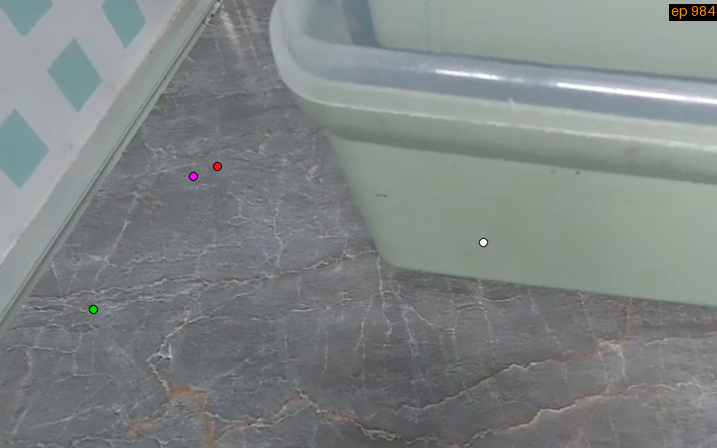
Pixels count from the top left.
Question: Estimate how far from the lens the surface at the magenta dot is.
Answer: about 31.6cm

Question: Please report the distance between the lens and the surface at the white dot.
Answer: about 20.9cm

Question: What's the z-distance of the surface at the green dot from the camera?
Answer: about 27.6cm

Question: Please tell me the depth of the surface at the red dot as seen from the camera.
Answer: about 31.8cm

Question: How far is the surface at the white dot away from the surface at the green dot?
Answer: about 17.9cm

